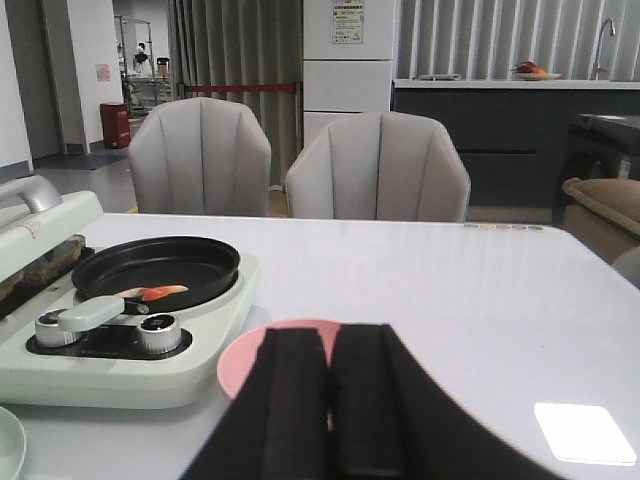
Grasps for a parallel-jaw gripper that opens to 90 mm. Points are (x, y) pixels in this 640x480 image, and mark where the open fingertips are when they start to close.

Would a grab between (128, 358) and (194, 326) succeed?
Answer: Yes

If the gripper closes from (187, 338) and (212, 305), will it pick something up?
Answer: No

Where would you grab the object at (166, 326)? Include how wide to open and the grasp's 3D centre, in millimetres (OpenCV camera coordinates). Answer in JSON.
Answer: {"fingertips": [[123, 344], [193, 333]], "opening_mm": 54, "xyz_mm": [-127, 89, 398]}

